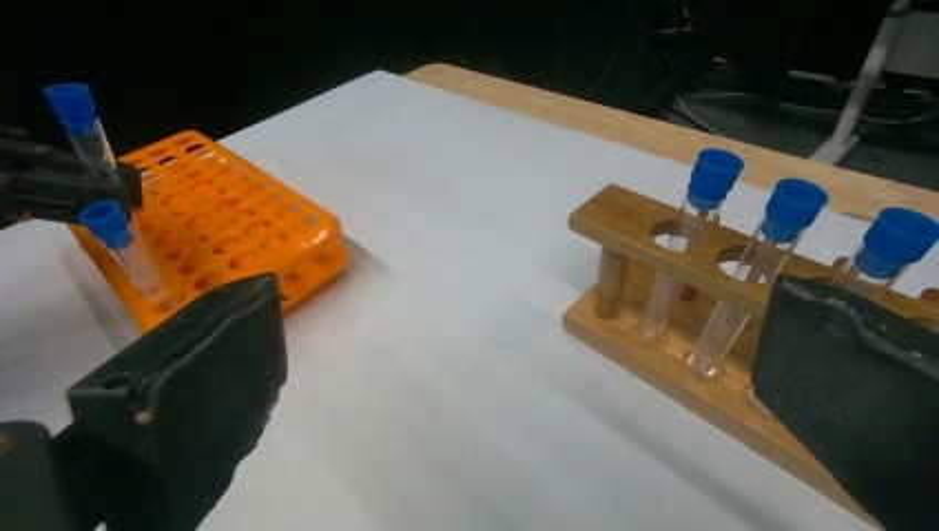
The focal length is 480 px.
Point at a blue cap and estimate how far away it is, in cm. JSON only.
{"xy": [102, 215], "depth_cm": 22.7}
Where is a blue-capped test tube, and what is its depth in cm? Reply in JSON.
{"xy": [800, 198], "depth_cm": 16.2}
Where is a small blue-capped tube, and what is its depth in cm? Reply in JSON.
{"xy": [902, 235], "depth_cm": 14.4}
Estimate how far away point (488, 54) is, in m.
1.619
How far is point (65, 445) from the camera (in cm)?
5.0
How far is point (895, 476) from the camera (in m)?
0.062
